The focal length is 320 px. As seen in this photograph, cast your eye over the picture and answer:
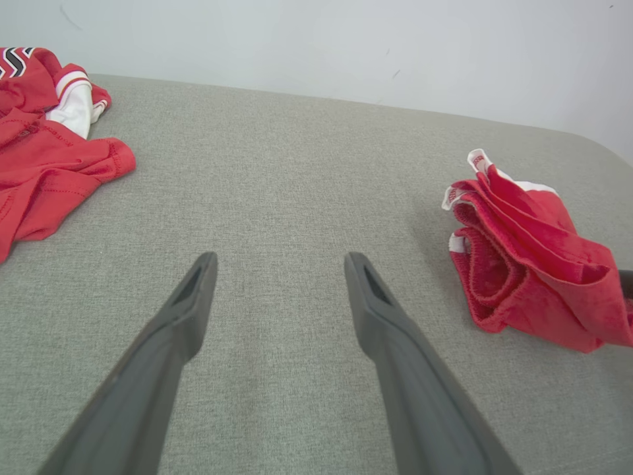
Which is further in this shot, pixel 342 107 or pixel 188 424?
pixel 342 107

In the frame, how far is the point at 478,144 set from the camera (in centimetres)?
45.4

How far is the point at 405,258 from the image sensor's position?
0.273 metres

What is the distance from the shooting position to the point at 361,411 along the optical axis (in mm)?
203

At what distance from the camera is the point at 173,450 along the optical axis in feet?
0.536

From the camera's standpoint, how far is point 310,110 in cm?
41.3

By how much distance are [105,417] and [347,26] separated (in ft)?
2.089

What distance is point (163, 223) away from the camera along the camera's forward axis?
23.3 centimetres

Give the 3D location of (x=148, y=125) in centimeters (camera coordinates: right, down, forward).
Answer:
(-16.9, -11.4, 30.7)

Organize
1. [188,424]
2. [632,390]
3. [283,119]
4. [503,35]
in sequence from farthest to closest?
[503,35], [283,119], [632,390], [188,424]

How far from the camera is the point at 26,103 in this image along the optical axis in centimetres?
24.8

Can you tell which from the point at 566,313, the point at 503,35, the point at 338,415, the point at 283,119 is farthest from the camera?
the point at 503,35

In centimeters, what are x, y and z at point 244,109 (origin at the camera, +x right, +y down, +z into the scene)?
(-8.5, -15.0, 37.1)

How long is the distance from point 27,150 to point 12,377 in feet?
0.566

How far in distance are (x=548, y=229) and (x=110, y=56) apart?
2.082ft

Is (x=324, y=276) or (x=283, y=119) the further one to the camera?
(x=283, y=119)

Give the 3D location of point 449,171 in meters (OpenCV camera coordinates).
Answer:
(0.145, -0.073, 0.375)

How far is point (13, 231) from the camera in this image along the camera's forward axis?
0.186 m

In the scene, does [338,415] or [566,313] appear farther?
[566,313]

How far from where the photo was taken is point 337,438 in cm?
19.1

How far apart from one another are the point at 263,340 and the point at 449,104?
2.240 ft

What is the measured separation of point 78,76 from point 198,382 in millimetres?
290
